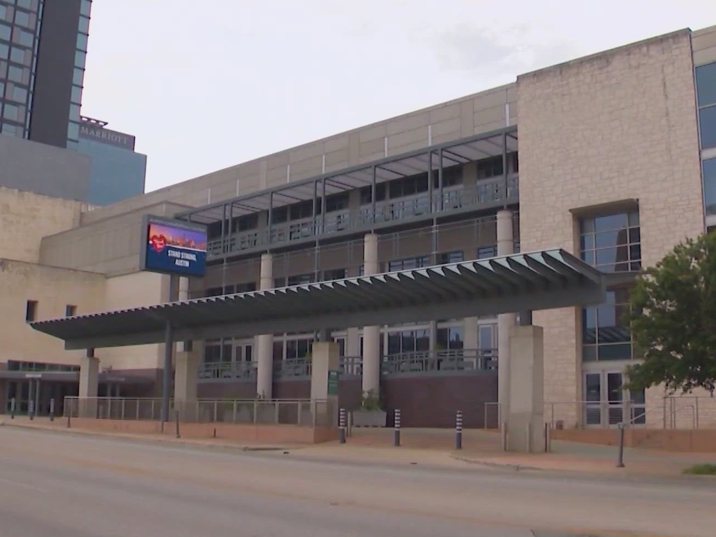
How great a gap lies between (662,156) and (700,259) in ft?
50.0

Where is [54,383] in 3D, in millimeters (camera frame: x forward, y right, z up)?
(62800, -22785, -8619)

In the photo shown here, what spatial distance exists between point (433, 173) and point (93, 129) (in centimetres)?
3507

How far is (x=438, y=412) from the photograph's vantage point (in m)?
42.3

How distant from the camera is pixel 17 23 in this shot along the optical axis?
8.16 meters

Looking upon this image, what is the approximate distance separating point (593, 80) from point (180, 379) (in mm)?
24298

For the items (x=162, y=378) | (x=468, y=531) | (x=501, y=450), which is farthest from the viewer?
(x=162, y=378)

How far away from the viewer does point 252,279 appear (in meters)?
55.7

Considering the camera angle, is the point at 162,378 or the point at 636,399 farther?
the point at 162,378

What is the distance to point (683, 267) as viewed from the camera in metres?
22.0

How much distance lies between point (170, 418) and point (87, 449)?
13879mm

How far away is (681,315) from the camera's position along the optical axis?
71.6ft

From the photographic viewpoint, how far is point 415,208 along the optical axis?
152 ft

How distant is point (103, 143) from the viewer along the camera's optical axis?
23.5 metres

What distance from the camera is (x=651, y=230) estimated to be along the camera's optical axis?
3604 centimetres

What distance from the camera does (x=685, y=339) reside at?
21.8 metres

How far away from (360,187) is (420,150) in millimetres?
7432

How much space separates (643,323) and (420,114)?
28.2 m

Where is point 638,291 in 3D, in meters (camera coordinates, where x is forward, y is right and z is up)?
(22.74, 7.53, -0.62)

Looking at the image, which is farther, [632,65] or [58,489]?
[632,65]

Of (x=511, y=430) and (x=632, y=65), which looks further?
(x=632, y=65)

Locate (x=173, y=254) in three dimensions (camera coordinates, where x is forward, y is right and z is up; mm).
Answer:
(48274, -10598, 810)

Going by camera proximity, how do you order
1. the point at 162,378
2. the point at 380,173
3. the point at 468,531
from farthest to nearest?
the point at 162,378, the point at 380,173, the point at 468,531
